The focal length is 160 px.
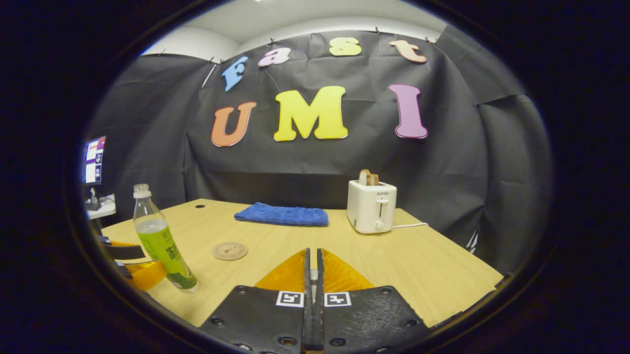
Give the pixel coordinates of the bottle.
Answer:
(162, 246)

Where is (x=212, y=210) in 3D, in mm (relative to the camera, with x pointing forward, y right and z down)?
(591, -472, 151)

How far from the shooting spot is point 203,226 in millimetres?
411

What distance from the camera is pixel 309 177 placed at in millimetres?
689

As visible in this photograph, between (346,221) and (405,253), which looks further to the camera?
(346,221)

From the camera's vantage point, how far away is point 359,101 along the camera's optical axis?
0.61 m

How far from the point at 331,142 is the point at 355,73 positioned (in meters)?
0.46

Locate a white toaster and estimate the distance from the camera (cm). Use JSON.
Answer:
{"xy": [370, 206], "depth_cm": 42.9}

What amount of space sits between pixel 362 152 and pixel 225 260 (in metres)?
0.64

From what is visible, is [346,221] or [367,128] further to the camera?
[367,128]

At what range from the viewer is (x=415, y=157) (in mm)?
583

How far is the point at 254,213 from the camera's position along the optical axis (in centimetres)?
55.6

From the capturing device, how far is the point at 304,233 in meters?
0.46

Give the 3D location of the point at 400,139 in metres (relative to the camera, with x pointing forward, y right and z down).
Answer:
(0.581, 0.358, -0.201)

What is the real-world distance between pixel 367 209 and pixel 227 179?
0.72m

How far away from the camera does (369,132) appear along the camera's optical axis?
0.61m

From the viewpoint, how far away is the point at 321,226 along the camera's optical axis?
1.691 ft

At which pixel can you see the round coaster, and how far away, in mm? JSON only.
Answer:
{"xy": [230, 250], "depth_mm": 301}

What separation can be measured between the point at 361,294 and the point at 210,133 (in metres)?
1.05

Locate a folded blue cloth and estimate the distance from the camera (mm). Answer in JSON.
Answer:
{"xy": [281, 215], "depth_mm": 555}

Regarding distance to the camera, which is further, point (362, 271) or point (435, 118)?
point (435, 118)
